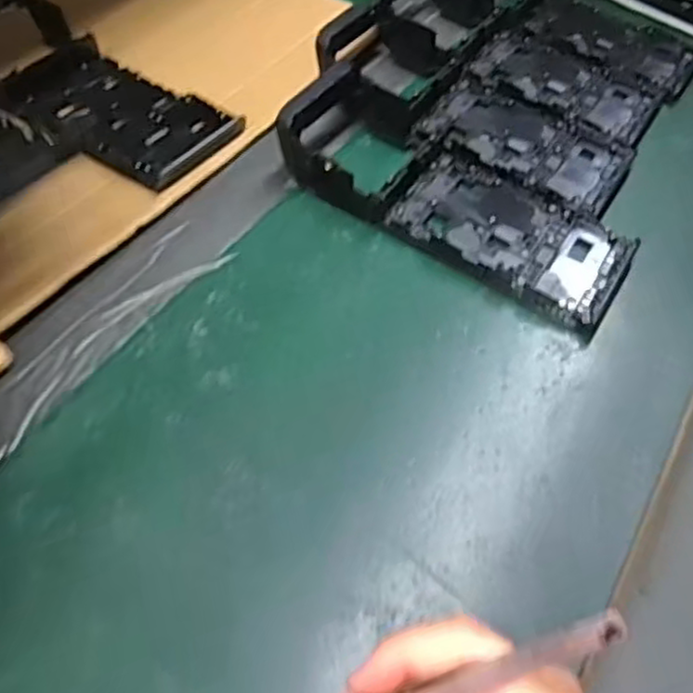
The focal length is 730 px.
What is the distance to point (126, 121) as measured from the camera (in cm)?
47.0

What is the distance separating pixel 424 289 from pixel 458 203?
66 mm

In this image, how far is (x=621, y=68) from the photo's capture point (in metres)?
0.507

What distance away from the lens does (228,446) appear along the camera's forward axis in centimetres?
35.8

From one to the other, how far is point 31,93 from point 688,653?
101.3 centimetres

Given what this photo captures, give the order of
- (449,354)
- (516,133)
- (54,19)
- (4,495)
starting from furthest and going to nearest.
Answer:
(54,19), (516,133), (449,354), (4,495)

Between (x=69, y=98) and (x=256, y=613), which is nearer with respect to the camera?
(x=256, y=613)

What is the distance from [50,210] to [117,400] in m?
0.132

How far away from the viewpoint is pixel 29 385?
37.8 centimetres

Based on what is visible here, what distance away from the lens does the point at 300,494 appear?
0.344 m

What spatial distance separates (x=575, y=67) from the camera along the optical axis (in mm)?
510

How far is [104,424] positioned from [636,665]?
2.793ft

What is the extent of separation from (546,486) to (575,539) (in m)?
0.026

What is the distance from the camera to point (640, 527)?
334 millimetres

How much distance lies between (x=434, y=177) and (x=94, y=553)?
0.270 m

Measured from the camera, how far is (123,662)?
12.18 inches

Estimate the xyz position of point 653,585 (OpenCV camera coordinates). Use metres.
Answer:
(0.428, 0.324, 1.020)

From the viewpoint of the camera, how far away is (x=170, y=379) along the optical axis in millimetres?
380

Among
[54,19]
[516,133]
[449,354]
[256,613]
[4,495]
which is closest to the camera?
[256,613]

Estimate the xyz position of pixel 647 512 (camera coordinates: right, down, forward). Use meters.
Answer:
(0.139, 0.075, 0.336)

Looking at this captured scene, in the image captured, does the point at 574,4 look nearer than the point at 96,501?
No

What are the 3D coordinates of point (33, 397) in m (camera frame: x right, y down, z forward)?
(-0.145, 0.021, 0.376)

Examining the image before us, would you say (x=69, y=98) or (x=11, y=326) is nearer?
(x=11, y=326)
